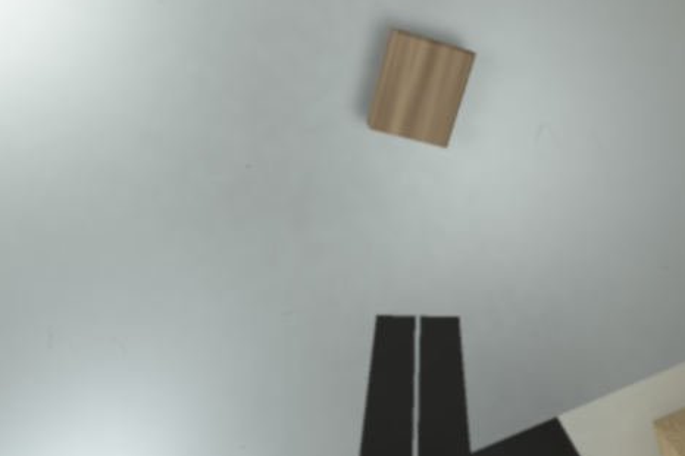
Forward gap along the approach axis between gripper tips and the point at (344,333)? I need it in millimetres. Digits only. 97
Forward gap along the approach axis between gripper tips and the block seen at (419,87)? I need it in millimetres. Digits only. 100
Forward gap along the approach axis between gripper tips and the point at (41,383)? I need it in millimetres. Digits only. 72
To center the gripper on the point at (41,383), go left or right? left
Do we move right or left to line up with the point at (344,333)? left
